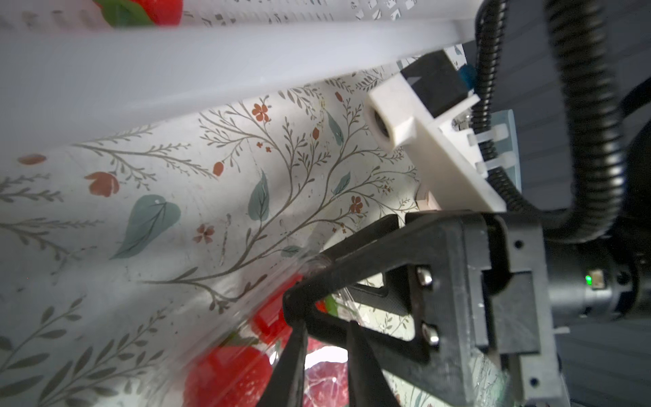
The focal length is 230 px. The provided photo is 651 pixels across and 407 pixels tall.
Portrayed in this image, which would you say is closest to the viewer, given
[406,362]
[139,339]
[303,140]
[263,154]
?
[406,362]

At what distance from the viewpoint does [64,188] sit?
0.327ft

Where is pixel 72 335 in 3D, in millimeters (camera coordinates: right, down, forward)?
(-105, 52, 95)

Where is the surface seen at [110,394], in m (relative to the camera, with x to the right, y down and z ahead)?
(-0.093, 0.078, 0.099)

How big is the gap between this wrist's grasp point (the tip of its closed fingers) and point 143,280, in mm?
91

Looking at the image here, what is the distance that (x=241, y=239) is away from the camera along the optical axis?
142mm

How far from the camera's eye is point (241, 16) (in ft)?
0.53

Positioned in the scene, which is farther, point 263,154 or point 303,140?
point 303,140

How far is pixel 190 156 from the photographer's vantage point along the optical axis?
13.1cm

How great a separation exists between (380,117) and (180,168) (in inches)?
4.37

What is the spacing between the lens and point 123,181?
112 millimetres

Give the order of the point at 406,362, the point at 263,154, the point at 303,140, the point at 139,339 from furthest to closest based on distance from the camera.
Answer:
the point at 303,140 > the point at 263,154 > the point at 139,339 > the point at 406,362

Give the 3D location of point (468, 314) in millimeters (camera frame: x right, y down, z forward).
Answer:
(50, 36, 79)

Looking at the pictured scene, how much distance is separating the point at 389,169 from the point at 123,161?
0.707 feet

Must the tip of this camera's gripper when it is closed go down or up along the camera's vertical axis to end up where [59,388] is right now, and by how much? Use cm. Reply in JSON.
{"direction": "down", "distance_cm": 1.9}

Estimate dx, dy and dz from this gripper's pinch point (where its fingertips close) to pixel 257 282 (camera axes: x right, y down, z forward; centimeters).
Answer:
(-4.2, -0.4, 4.9)

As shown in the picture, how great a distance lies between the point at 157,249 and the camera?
0.12 m

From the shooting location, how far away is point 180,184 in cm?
12.6

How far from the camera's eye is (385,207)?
0.23 meters

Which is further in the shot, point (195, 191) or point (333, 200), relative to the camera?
point (333, 200)

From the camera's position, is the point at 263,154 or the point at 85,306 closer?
the point at 85,306

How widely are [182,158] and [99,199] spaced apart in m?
0.04

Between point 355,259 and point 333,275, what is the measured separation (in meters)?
0.01

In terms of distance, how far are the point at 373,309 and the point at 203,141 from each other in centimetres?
17.8

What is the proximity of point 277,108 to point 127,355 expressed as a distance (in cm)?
15.8

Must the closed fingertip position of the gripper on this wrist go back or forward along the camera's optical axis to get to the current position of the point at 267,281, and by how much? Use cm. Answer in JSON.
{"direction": "forward", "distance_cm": 5.2}

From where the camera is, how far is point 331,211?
0.618 feet
